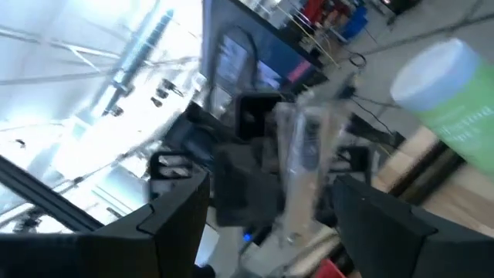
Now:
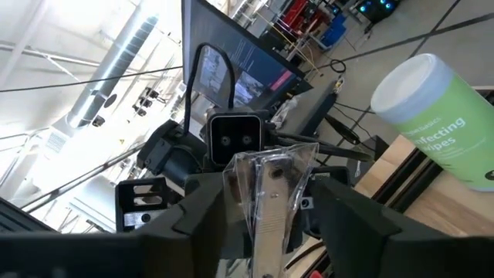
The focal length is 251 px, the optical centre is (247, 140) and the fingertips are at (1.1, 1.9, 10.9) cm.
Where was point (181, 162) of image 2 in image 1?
[200, 142]
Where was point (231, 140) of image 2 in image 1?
[254, 119]
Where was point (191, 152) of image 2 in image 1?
[213, 132]
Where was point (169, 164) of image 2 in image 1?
[190, 143]
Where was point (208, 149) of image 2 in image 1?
[233, 126]
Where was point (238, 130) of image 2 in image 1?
[261, 111]
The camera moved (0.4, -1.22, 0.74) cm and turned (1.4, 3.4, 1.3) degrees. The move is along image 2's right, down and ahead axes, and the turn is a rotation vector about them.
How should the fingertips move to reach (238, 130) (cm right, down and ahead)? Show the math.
Match in image 1: (261, 111)
Lens distortion: small
With the camera's turn undone = (261, 111) rotated by (-1.4, -3.4, -1.3) degrees = (245, 117)
Parallax in y = 117 − 130 = -13 px
Pixels from centre = 117 − 140 = -23 px
Depth = (focal length × move down − pixels from centre × move ahead) ÷ parallax = (251 × (-1.22) − (-23) × 0.74) ÷ (-13) = (-306.22 − (-17.02)) ÷ (-13) = -289.2 ÷ (-13) = 22.2 cm
Right of the camera = (x − centre x) × depth ÷ focal length = (238 − 247) × 22.2 ÷ 251 = -0.8 cm
Down from the camera = (y − centre y) × depth ÷ focal length = (130 − 140) × 22.2 ÷ 251 = -0.9 cm
Offset = (right, down, depth) − fingertips = (-0.8, -0.9, 22.2) − (1.1, 1.9, 10.9) = (-1.9, -2.8, 11.3) cm
Would the fingertips close on that exact spot? no
